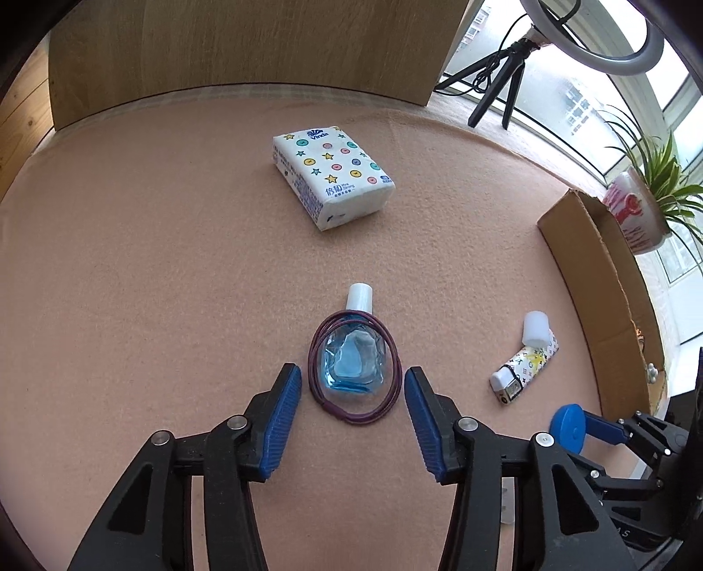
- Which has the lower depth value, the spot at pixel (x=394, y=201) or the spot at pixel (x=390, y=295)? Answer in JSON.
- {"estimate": "spot at pixel (x=390, y=295)"}
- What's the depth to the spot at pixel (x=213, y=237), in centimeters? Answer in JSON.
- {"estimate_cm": 14.3}
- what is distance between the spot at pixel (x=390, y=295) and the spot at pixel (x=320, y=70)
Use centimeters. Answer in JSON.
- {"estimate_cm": 29.0}
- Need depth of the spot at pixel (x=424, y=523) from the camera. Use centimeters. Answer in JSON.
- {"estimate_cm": 10.8}
